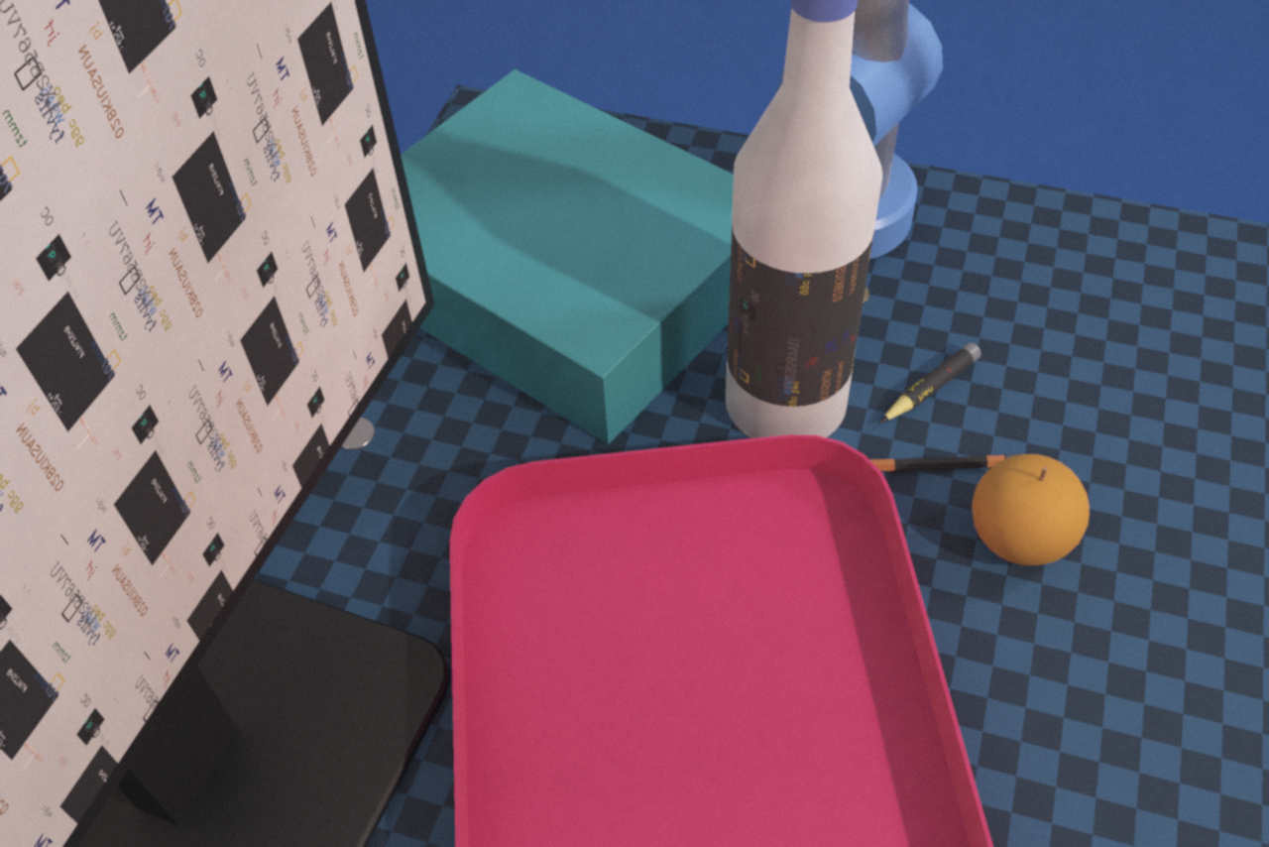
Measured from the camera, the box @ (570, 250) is 31.2 inches away.
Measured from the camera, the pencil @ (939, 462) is 29.6 inches away.
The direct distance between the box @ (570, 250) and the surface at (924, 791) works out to 15.1 inches.
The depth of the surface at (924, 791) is 24.9 inches.
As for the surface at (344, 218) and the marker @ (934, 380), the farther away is the marker @ (934, 380).
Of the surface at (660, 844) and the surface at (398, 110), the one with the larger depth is the surface at (398, 110).
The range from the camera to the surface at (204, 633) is 23.0 inches.
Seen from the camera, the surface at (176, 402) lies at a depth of 20.2 inches.
